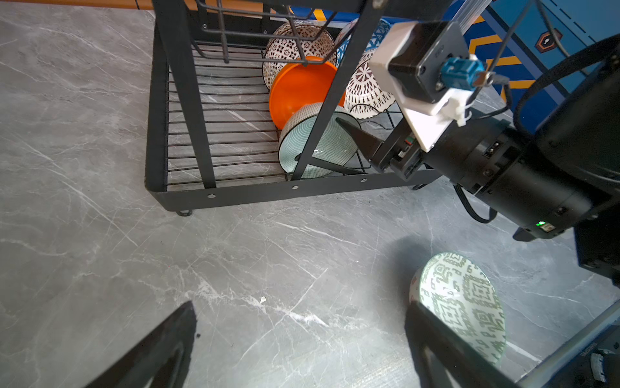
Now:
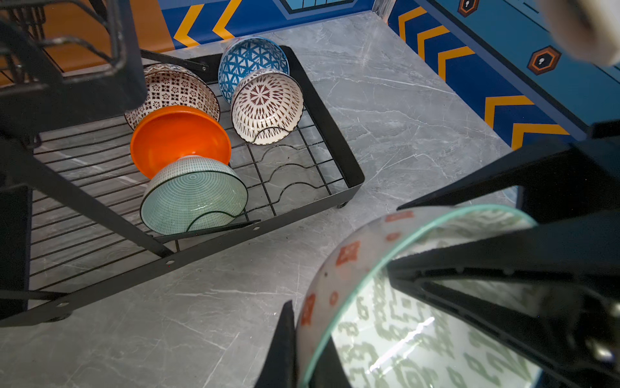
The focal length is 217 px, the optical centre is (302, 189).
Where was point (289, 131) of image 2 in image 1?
[379, 111]
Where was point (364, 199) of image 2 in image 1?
[435, 188]
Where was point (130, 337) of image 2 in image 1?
[239, 246]
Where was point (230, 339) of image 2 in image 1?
[320, 271]
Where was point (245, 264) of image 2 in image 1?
[334, 214]
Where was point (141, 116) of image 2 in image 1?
[279, 60]
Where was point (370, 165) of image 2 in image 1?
hidden
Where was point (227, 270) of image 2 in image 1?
[319, 214]
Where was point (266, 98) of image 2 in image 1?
[368, 77]
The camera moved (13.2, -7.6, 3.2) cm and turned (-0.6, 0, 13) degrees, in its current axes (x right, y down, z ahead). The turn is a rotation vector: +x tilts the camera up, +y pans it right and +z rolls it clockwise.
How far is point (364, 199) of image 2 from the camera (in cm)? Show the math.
Same point in image 1: (435, 188)
Lens distortion: small
Without the rotation = (435, 188) rotated by (0.6, 0, -13) degrees = (431, 156)
Disparity in x = 431 - 364 = 67 px
Pixels from centre = 431 - 302 = 129 px
Depth = (focal length * move right - pixels from centre * move ahead) / disparity = (217 * 13.2 - 129 * 3.2) / 67 = (2864.4 - 412.8) / 67 = 2451.6 / 67 = 36.6 cm
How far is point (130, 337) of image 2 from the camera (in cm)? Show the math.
Same point in image 1: (239, 246)
Lens distortion: small, but non-square pixels can throw off triangulation
Depth by eye ~ 24.8 cm
